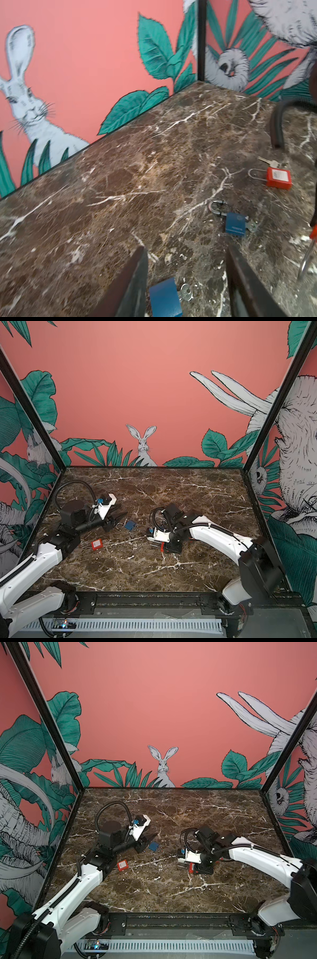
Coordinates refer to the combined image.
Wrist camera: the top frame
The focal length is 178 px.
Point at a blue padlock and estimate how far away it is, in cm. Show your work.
Position in the image: (164, 297)
Opposite edges: (150, 301), (178, 297)
Apparent span = sqrt((178 - 150)^2 + (301 - 297)^2) = 28 px
Actual span: about 4.0 cm
Distance = focal length * actual span / apparent span = 178 * 4.0 / 28 = 25.4 cm
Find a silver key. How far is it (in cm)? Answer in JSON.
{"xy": [186, 292], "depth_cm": 26.1}
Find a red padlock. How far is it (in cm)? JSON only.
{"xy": [278, 177], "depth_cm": 38.4}
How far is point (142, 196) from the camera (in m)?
0.391
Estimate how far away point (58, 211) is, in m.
0.373
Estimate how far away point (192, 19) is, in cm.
71.4
